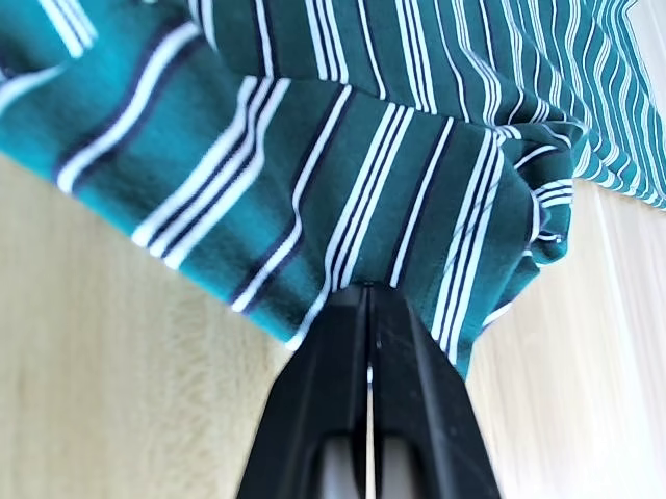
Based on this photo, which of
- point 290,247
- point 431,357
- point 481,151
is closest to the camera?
point 431,357

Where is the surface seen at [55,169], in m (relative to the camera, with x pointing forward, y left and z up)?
(0.070, 0.063, 0.022)

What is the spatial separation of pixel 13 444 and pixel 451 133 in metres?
0.16

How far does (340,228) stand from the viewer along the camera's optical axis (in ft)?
0.33

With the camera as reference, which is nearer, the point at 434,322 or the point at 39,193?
the point at 39,193

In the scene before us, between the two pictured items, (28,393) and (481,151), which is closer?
(28,393)

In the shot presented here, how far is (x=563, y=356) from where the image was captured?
0.18 meters

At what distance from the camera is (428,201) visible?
0.11 m

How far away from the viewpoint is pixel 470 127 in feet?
0.41

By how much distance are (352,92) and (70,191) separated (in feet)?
0.28

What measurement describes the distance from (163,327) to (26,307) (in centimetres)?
2.9

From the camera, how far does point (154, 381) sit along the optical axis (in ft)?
0.27

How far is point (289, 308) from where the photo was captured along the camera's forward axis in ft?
0.29

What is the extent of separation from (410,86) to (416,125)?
18 mm

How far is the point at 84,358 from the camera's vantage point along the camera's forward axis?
0.08 metres

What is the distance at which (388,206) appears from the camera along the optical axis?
0.11 m

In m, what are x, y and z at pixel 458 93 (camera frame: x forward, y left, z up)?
(0.137, -0.053, 0.075)

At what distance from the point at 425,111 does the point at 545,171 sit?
7.4cm

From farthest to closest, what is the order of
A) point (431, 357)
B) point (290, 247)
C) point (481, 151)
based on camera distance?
point (481, 151) > point (290, 247) > point (431, 357)

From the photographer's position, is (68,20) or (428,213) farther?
(428,213)

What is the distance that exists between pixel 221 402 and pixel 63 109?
0.264ft

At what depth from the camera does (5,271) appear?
7.2cm

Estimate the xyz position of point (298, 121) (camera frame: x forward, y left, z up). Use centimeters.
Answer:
(9.7, 1.2, 4.5)
